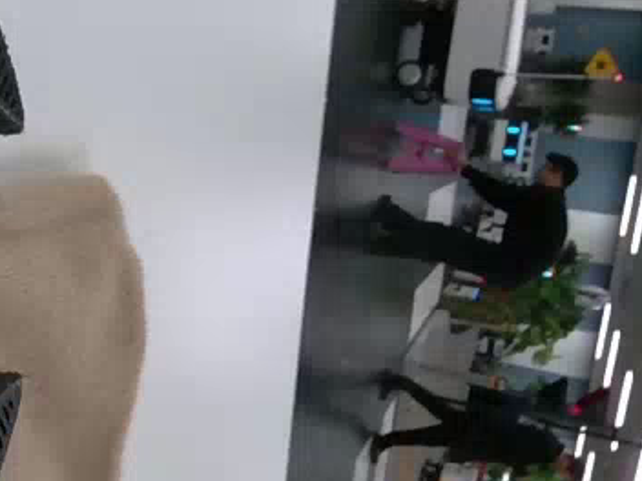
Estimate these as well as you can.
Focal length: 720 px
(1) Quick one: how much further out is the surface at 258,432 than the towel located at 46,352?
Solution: 0.35 meters
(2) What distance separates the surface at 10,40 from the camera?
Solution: 0.28 meters
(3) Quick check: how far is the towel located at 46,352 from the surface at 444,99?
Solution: 4.66 meters
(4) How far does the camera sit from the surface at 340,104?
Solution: 3.60 meters
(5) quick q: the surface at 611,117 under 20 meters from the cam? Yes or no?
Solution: Yes
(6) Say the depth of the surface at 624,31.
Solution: 11.67 meters
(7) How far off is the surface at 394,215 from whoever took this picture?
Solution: 5.14 meters
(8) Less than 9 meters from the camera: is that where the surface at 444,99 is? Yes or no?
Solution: Yes
